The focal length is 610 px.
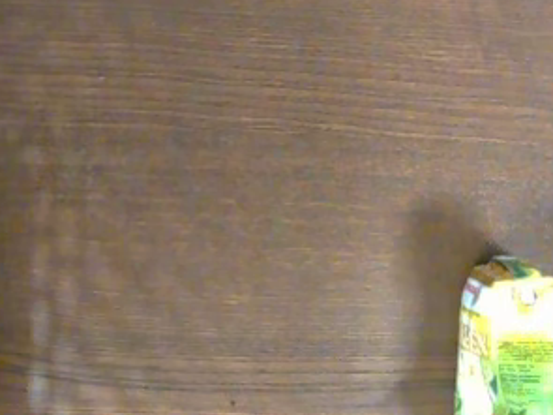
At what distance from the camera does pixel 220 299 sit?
383 mm

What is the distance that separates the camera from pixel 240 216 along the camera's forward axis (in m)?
0.382

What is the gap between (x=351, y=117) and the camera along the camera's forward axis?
38.2cm

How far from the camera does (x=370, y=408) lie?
385mm

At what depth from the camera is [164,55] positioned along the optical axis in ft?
1.247

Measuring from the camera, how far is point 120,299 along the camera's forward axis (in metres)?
0.382

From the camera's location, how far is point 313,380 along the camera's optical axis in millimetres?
384

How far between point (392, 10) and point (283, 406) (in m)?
0.258

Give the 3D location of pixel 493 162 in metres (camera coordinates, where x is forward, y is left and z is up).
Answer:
(0.383, -0.137, 0.029)

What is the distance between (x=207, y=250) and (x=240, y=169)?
0.055m

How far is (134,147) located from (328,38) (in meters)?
0.141

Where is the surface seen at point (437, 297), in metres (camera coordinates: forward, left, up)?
(0.384, -0.101, -0.056)

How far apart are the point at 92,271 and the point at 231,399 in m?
0.117

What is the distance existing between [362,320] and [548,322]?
10.8 centimetres

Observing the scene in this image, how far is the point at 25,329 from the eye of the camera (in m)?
0.382

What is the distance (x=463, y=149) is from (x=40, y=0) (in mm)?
284

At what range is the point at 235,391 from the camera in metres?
0.384

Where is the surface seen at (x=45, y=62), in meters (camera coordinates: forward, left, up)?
(0.380, 0.145, 0.091)
